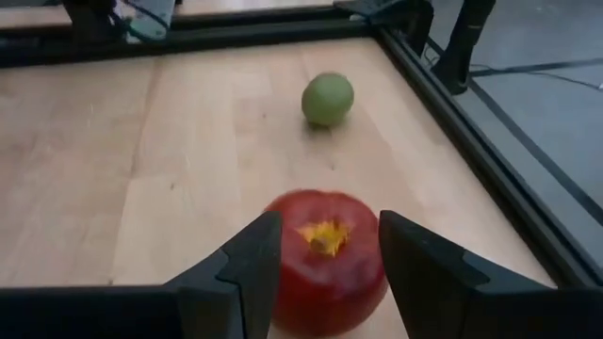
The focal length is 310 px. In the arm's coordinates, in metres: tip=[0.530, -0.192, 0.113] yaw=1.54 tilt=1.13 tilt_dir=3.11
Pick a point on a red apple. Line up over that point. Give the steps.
Red apple: pixel (334, 282)
Spot straight below the gripper: (327, 263)
Gap right in the image ~ 0.002 m
Gap up in the image ~ -0.007 m
Image right, in the arm's axes = (cos(yaw), sin(yaw)) = (cos(1.54), sin(1.54)) = (0.031, 1.000)
Image up, in the arm's axes = (-sin(yaw), cos(yaw)) = (-1.000, 0.031)
Move = gap right * image right + gap up * image up = 0.002 * (0.031, 1.000) + (-0.007) * (-1.000, 0.031) = (0.007, 0.002) m
New position = tip + move = (0.530, -0.192) + (0.007, 0.002) = (0.537, -0.190) m
Length of the move = sqrt(0.007**2 + 0.002**2) = 0.007 m
Lined up before moving (within 0.02 m)? 0.007 < 0.02, so yes
